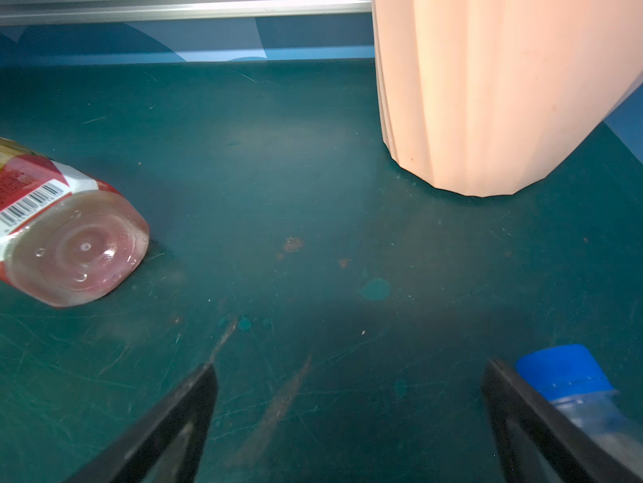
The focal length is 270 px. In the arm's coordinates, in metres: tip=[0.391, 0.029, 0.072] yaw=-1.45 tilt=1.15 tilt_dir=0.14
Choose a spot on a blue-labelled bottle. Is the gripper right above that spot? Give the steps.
Blue-labelled bottle: pixel (561, 371)
Where the gripper would land: (340, 403)
Gap right in the image: about 0.094 m
Gap up in the image: about 0.006 m
Image right, in the arm's axes = (cos(yaw), sin(yaw)) = (cos(-1.45), sin(-1.45)) = (0.121, -0.993)
Image up, in the arm's axes = (-sin(yaw), cos(yaw)) = (0.993, 0.121)
Move = gap right * image right + gap up * image up = 0.094 * (0.121, -0.993) + 0.006 * (0.993, 0.121) = (0.017, -0.093) m
Goal = tip + move = (0.391, 0.029) + (0.017, -0.093) = (0.408, -0.064) m
Length of the move = sqrt(0.017^2 + (-0.093)^2) = 0.095 m
Lined up (within 0.02 m)? 0.095 >= 0.02, so no
